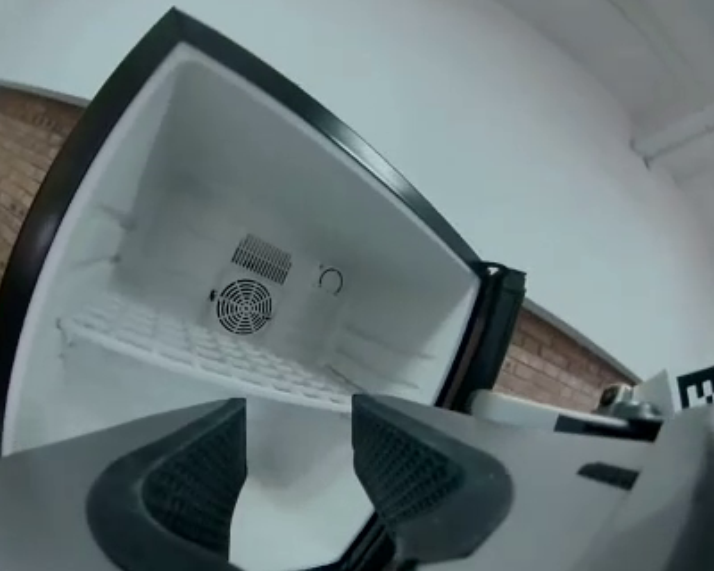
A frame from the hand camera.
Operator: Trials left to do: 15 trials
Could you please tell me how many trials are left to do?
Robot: There are 15 trials left to do.
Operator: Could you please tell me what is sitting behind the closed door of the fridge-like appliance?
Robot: Its door is actually open.
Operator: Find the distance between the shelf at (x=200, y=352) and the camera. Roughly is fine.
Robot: approximately 22 centimetres
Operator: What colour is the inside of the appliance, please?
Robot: The inside of the appliance is white.
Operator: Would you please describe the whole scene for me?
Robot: A gripper with two dark, textured fingertips is facing the open interior of a small fridge-like appliance. Inside there is a wire rack and a round vent on the back wall, and nothing appears to be stored on the rack. Behind it are a pale wall and some sections of brick.
